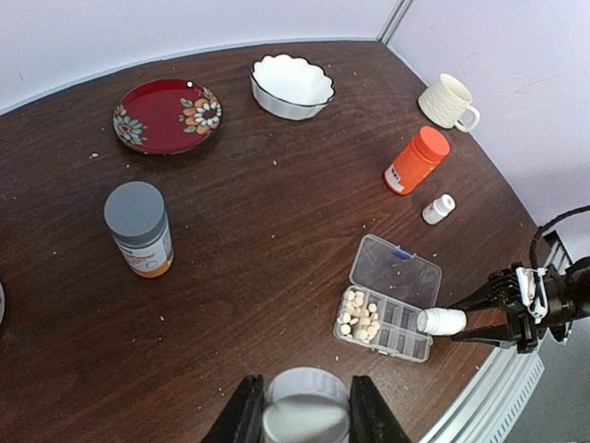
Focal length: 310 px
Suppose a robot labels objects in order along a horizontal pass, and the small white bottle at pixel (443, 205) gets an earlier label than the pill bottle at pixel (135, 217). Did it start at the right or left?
Right
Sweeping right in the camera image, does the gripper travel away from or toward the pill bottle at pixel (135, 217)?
Away from
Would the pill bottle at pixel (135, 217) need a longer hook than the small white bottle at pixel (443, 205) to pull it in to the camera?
No
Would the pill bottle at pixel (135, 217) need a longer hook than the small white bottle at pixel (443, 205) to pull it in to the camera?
No
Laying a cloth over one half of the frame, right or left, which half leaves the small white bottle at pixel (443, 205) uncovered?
Left
